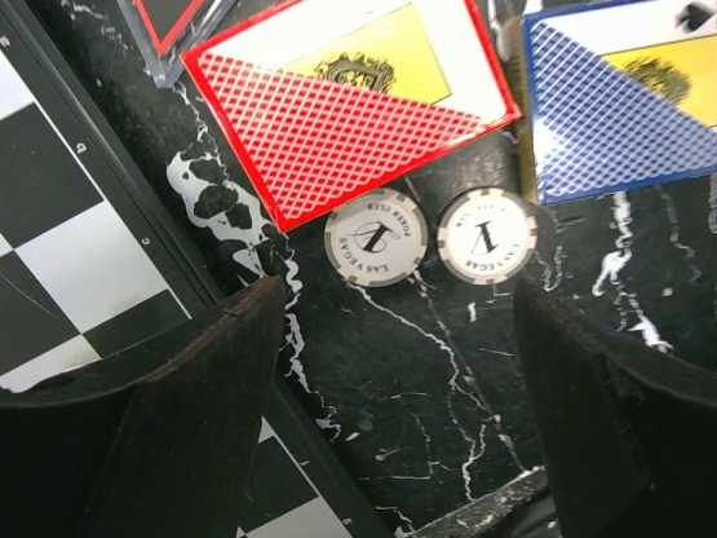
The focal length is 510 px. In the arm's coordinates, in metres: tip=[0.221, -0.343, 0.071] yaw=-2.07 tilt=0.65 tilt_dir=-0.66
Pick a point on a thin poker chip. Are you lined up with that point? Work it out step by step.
Thin poker chip: pixel (377, 233)
Where the gripper would land if it went straight down: (382, 248)
Gap right in the picture: about -0.002 m
Gap up in the picture: about 0.007 m
Picture right, in the arm's axes = (cos(yaw), sin(yaw)) = (cos(-2.07), sin(-2.07)) = (-0.479, -0.878)
Picture up, in the arm's axes = (-sin(yaw), cos(yaw)) = (0.878, -0.479)
Move = gap right * picture right + gap up * picture up = -0.002 * (-0.479, -0.878) + 0.007 * (0.878, -0.479) = (0.007, -0.002) m
New position = tip + move = (0.221, -0.343) + (0.007, -0.002) = (0.228, -0.345) m
Distance to move = sqrt(0.007^2 + (-0.002)^2) = 0.007 m
Lined up (within 0.02 m)? 0.007 < 0.02, so yes
